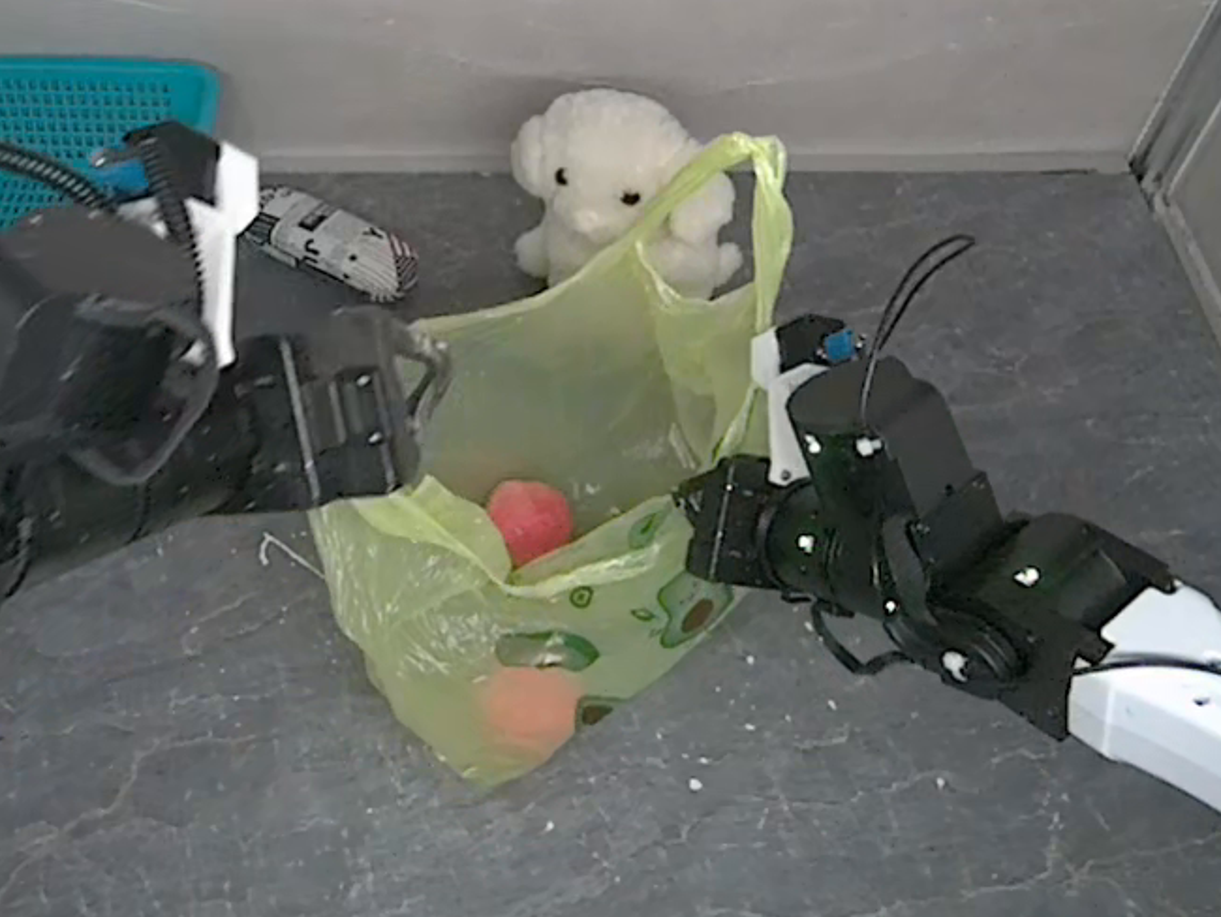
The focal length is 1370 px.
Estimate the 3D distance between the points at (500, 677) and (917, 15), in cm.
67.6
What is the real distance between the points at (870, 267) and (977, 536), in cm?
58.0
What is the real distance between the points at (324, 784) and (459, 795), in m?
0.09
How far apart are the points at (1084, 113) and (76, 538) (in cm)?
109.3
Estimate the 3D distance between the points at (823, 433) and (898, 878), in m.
0.41
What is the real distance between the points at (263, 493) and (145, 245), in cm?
12.5
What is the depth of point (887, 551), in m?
0.61
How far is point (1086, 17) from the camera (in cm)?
113.8
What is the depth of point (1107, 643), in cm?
54.0
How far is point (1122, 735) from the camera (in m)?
0.54
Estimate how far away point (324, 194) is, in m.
1.20
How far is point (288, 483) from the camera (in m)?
0.49
